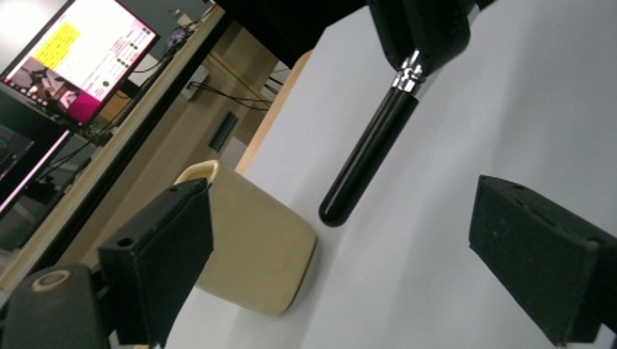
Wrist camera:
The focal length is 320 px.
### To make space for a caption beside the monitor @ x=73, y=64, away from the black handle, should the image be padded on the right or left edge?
Left.

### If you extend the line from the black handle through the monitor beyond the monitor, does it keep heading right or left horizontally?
Left.

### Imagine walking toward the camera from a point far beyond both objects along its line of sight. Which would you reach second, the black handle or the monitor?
The black handle.

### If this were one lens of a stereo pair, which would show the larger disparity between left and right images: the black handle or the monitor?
The black handle.

